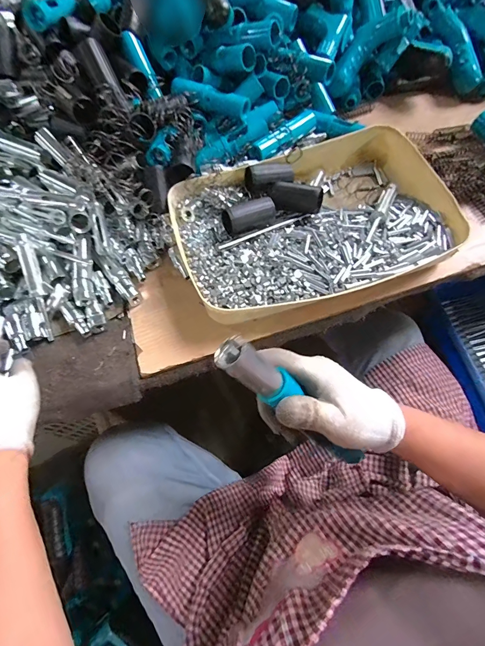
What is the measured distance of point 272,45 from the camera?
1.466ft

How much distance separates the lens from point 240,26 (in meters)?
0.455

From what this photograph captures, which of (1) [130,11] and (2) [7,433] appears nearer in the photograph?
(2) [7,433]

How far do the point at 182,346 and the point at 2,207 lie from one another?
0.986ft

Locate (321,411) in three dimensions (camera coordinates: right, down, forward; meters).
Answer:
(0.061, 0.069, 0.250)

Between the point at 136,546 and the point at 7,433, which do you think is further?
the point at 136,546

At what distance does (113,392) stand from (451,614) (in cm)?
34.1

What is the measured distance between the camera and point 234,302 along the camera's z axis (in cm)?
35.2

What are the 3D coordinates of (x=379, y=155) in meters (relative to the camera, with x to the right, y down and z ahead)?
(0.201, -0.246, 0.472)

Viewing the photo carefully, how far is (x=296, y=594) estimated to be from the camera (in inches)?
9.10

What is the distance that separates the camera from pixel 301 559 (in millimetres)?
279

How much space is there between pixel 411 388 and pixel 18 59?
2.404 ft

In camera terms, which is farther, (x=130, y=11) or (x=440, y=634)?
(x=130, y=11)

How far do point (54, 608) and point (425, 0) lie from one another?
0.994 m

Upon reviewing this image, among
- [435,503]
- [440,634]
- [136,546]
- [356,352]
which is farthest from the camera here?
[356,352]

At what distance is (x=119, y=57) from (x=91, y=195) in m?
0.201

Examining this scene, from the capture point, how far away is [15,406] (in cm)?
30.8

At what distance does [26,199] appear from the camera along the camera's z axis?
15.69 inches

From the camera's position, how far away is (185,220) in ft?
1.386

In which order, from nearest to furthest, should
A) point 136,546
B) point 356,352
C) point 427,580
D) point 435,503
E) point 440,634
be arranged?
point 440,634
point 427,580
point 435,503
point 136,546
point 356,352

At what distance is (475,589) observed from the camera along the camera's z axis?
190mm

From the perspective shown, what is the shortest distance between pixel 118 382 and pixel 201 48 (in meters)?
0.500

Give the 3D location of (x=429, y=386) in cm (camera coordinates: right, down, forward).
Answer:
(27.7, 9.4, 47.7)
